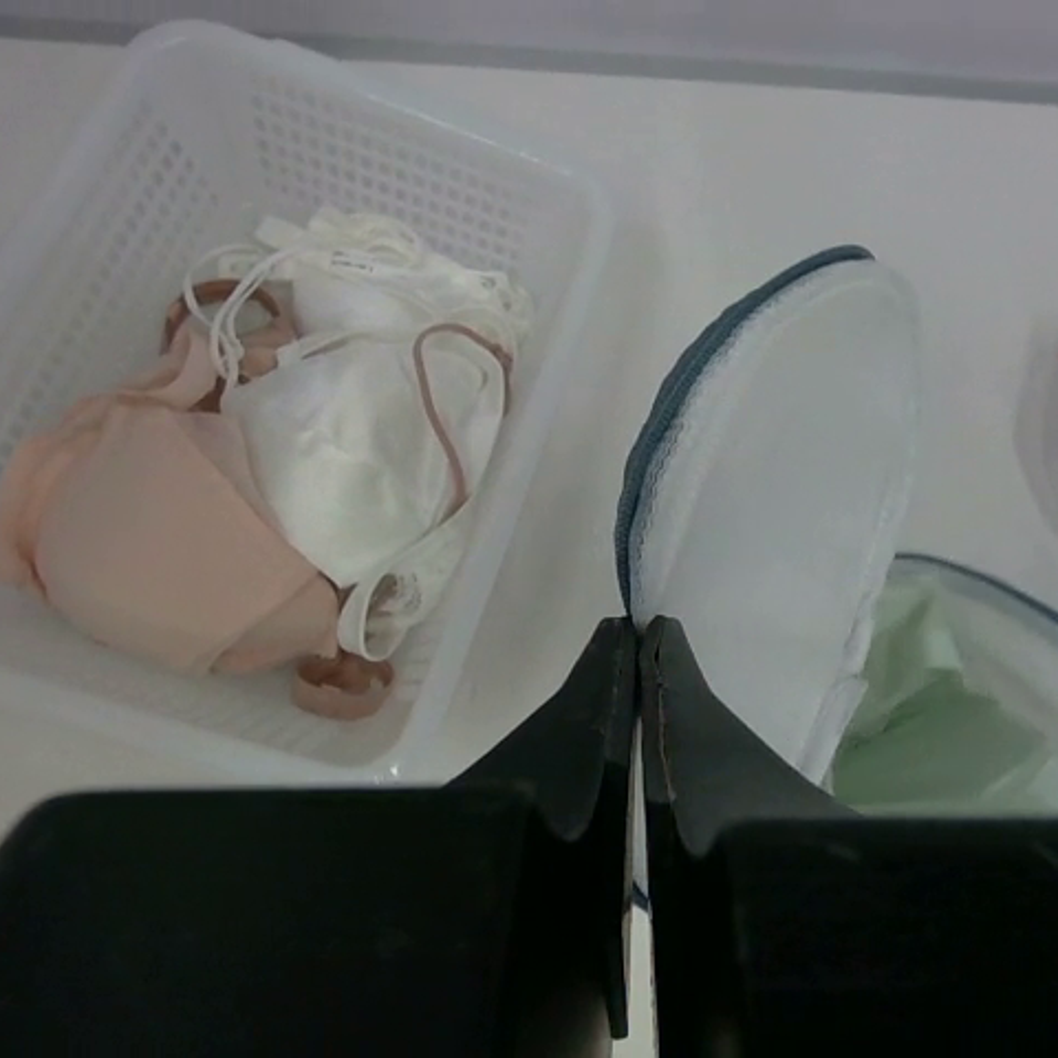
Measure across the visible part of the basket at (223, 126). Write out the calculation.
Actual size ≈ 34.9 cm
Edges: (116, 735), (359, 72)
Size in pixels = √((359 − 116)² + (735 − 72)²) = 706 px
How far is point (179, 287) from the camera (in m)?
0.50
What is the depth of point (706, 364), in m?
0.15
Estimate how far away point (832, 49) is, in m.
0.64
